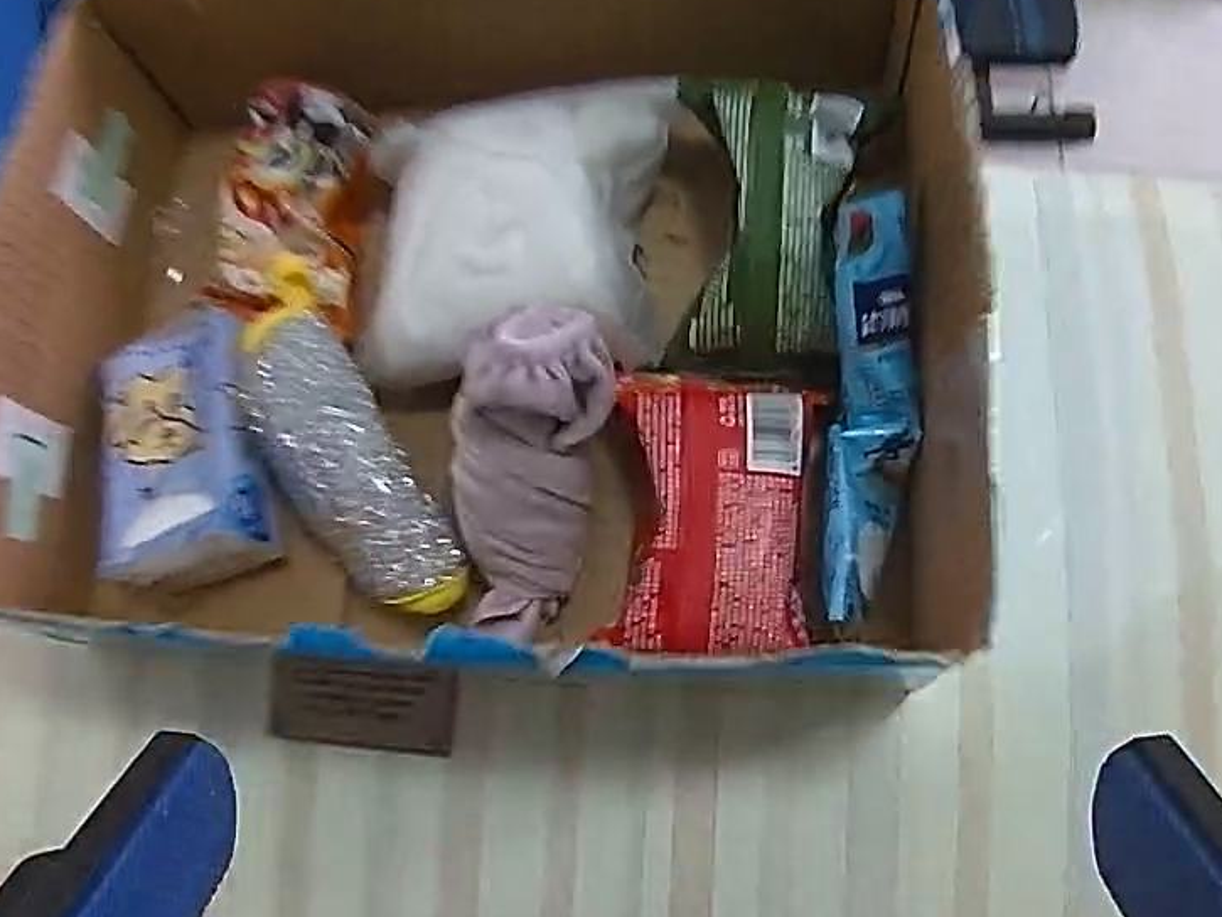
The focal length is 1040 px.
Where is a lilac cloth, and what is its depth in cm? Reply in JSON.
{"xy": [526, 457], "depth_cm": 31.6}
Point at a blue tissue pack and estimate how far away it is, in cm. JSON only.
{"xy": [181, 457], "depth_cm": 34.9}
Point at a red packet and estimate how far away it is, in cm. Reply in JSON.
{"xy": [728, 508], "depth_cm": 32.0}
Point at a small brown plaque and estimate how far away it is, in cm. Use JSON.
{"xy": [361, 705], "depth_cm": 35.7}
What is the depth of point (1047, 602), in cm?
34.5
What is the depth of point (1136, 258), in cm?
38.2
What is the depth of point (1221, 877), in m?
0.085
